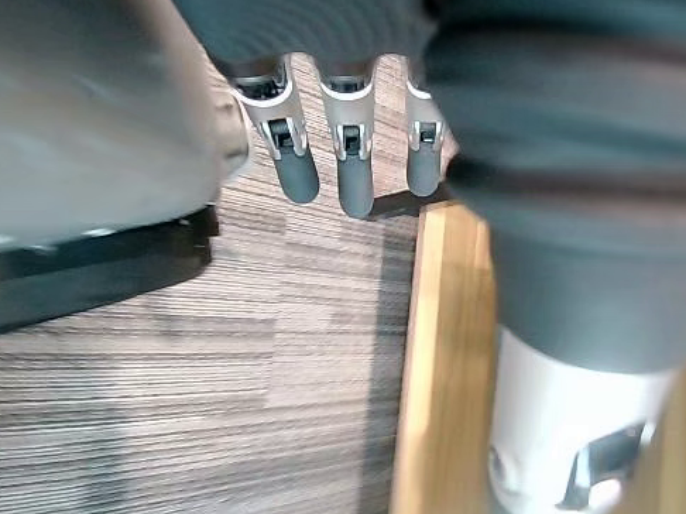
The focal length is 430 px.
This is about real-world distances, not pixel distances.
Input: The spot at pixel x=369, y=259 and the spot at pixel x=537, y=156: distance?
Output: 51.2 centimetres
Input: The spot at pixel x=148, y=465 and the spot at pixel x=518, y=404: distance?
Output: 45.2 centimetres
Input: The spot at pixel x=417, y=157 and the spot at pixel x=604, y=308: distance?
Output: 10.6 centimetres
Input: Please identify which of the spot at pixel x=604, y=308 and the spot at pixel x=417, y=157 is nearest the camera.
Output: the spot at pixel x=604, y=308
